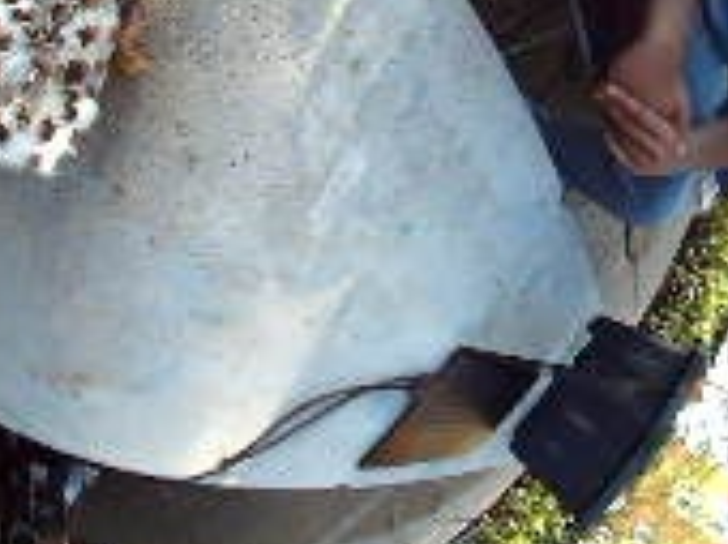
How far off is pixel (653, 327) from pixel (413, 417)? In centimeters, please. 431 cm
How far off is pixel (516, 400) from pixel (490, 2)? In centimeters, please. 114 cm
How far off is pixel (280, 370) from pixel (194, 331)? In centimeters, please. 9 cm
pixel (254, 310) or pixel (280, 370) nearer to camera pixel (254, 310)
